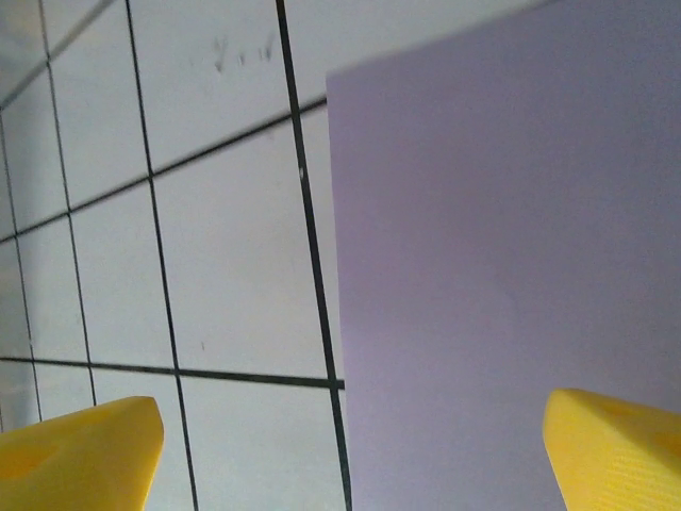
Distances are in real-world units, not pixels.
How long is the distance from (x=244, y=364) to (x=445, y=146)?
0.401 ft

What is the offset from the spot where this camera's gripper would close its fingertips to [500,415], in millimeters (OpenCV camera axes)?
(44, 10, 26)

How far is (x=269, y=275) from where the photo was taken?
0.169 m

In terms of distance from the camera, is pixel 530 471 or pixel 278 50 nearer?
pixel 530 471

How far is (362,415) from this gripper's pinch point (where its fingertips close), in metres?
0.058

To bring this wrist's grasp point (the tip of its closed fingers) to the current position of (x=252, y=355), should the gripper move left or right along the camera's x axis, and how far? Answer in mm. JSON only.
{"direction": "left", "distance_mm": 39}

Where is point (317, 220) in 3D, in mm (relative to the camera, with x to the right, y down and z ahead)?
(-8, -14, 152)

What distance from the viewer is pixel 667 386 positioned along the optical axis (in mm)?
96

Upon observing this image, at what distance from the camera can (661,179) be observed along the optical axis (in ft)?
0.309

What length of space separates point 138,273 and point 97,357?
0.080 meters

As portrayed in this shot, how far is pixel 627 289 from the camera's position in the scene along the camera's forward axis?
0.326 ft

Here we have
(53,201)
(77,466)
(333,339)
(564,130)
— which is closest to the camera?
(77,466)

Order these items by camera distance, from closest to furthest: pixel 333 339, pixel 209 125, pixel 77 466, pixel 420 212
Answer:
pixel 77 466 < pixel 420 212 < pixel 333 339 < pixel 209 125

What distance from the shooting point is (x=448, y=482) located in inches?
5.13

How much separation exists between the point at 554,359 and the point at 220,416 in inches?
5.82

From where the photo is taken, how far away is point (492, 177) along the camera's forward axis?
0.116 meters

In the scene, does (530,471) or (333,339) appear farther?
(333,339)

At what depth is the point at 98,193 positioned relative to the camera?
9.68 inches

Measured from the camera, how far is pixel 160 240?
21.4 centimetres

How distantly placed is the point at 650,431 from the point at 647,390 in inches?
1.46

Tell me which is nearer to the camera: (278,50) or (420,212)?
(420,212)

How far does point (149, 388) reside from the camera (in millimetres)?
230

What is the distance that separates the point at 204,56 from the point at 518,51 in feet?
0.433

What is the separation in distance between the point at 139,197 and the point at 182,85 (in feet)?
0.209

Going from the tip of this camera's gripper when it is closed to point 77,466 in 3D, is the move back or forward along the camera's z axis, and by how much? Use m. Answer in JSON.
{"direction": "back", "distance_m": 0.026}

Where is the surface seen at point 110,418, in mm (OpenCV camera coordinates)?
(-44, 30, 79)

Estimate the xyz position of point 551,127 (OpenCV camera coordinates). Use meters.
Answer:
(0.054, -0.034, 0.106)
